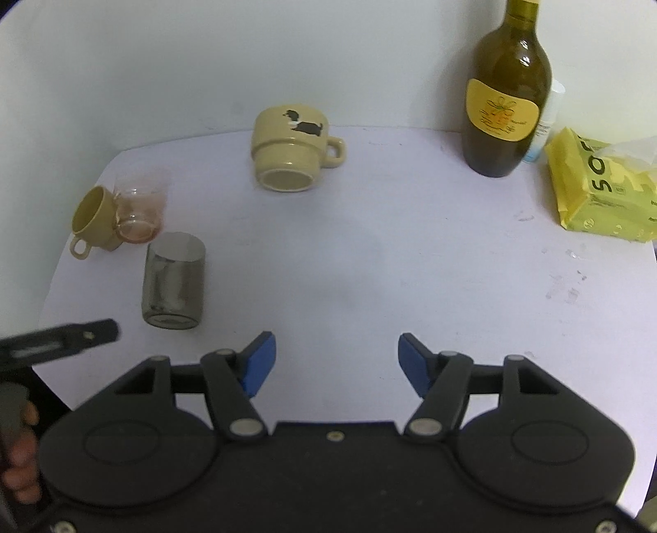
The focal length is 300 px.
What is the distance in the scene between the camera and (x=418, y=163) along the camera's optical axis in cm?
32.9

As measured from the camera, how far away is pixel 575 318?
228mm

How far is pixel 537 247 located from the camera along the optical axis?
26.4 cm

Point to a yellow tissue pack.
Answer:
(600, 188)

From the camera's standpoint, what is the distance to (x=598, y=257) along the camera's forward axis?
0.794ft

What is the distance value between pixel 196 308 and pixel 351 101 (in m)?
0.30

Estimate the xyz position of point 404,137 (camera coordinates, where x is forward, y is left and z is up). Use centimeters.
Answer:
(34.7, -8.4, 15.6)

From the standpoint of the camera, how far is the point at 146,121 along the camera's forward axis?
399 millimetres

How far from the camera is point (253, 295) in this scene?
0.31 meters

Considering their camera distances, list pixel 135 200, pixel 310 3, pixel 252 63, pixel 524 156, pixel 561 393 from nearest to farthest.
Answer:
pixel 561 393, pixel 310 3, pixel 524 156, pixel 252 63, pixel 135 200

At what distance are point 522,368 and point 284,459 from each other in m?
0.07

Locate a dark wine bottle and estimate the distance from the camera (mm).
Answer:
(506, 92), 198 mm

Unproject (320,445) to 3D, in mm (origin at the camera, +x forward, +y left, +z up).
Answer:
(51, 3, -35)

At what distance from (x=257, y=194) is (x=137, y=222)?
0.549 feet

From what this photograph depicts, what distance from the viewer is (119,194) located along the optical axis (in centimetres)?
33.0

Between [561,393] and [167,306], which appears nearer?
[561,393]

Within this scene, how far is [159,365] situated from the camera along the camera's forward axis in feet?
0.25

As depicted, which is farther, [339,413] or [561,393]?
[339,413]

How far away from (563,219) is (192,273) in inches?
15.84
